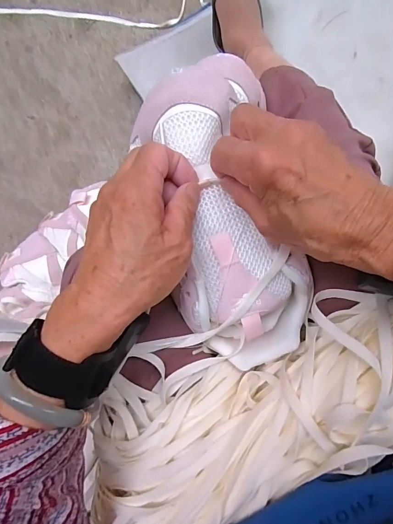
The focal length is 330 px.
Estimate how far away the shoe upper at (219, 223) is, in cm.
26.7
